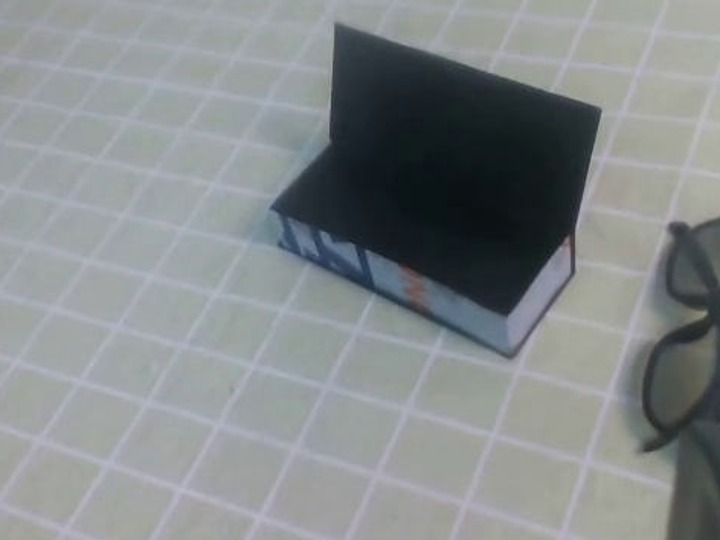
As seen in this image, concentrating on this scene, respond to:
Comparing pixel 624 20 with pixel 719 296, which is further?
pixel 624 20

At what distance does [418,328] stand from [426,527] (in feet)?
0.392

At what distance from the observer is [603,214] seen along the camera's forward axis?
546 millimetres

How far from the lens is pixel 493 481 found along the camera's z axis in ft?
1.494

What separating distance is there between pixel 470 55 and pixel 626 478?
1.090ft

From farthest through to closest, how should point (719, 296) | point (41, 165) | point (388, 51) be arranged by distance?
1. point (41, 165)
2. point (388, 51)
3. point (719, 296)

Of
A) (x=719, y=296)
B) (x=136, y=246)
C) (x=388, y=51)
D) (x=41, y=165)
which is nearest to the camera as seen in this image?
(x=719, y=296)

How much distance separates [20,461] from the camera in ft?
1.696

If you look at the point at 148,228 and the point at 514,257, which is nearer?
the point at 514,257

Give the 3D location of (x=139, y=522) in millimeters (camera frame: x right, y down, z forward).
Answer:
(-114, 131, 478)

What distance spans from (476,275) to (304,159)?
0.600ft

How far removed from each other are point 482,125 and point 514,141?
20mm

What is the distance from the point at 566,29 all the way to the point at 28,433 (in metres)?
0.437

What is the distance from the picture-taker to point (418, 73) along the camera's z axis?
0.508m

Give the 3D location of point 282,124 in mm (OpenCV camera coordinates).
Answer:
(-53, -100, 650)

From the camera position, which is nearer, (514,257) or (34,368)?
(514,257)

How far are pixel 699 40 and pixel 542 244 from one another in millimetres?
222

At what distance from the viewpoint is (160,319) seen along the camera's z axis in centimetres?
56.2

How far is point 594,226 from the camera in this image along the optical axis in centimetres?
54.1

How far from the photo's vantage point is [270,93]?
67.3cm

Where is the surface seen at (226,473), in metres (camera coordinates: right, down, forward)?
(-0.070, 0.108, 0.486)

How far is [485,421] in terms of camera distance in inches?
18.78

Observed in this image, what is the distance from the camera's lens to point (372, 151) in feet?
1.787
